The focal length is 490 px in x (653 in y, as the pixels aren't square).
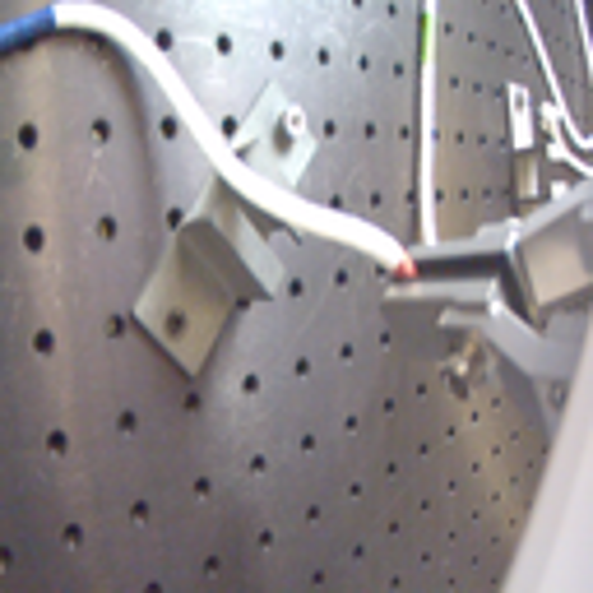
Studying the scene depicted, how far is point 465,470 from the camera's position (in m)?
0.263

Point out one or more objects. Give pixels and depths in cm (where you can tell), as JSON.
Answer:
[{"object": "cable", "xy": [257, 187]}, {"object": "grey bracket", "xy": [210, 266], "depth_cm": 16.2}]

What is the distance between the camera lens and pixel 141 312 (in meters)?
0.148

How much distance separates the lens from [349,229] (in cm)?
12.9

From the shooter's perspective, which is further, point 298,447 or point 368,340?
point 368,340

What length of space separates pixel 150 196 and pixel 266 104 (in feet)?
0.169

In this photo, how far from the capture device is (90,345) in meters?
0.142

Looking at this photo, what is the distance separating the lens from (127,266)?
149 mm

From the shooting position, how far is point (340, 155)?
0.202m

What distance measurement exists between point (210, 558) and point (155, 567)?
2.5cm

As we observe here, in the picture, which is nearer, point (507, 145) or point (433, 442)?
point (433, 442)

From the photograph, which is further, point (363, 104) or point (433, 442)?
point (433, 442)

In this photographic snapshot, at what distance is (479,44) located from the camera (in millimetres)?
269

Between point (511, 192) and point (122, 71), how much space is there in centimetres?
24.1

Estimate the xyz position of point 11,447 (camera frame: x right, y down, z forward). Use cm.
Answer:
(-8.7, 3.3, 12.6)

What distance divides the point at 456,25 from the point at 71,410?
24.5 cm

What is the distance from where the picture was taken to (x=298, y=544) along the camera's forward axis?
19.2 cm

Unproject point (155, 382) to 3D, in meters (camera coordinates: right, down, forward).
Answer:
(-0.048, 0.020, 0.155)
